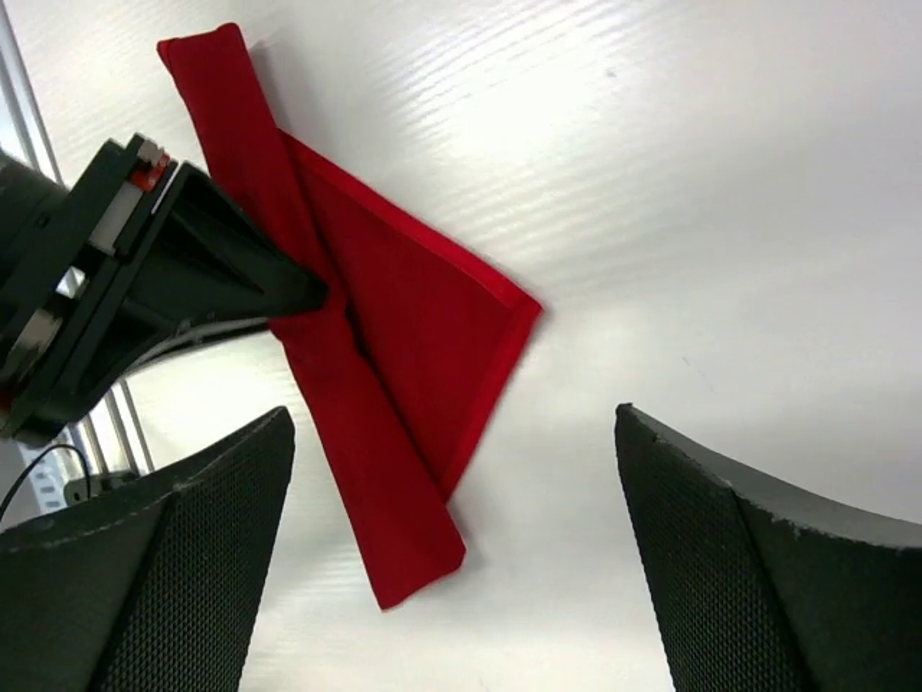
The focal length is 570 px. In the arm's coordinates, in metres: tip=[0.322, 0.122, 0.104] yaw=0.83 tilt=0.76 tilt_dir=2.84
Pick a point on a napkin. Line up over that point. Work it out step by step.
Napkin: pixel (389, 346)
Going straight down, the gripper lands at: (538, 354)
Error right in the image ≈ -0.070 m
Error up in the image ≈ -0.002 m
Image right, in the arm's axes = (cos(yaw), sin(yaw)) = (cos(0.83), sin(0.83)) = (0.675, 0.738)
Image up, in the arm's axes = (-sin(yaw), cos(yaw)) = (-0.738, 0.675)
Move = error right · image right + error up · image up = -0.070 · (0.675, 0.738) + (-0.002) · (-0.738, 0.675) = (-0.046, -0.053) m
Goal = tip + move = (0.322, 0.122) + (-0.046, -0.053) = (0.276, 0.069) m
Length of the move = √((-0.046)² + (-0.053)²) = 0.070 m
Lined up before the move (within 0.02 m)? 0.070 ≥ 0.02, so no
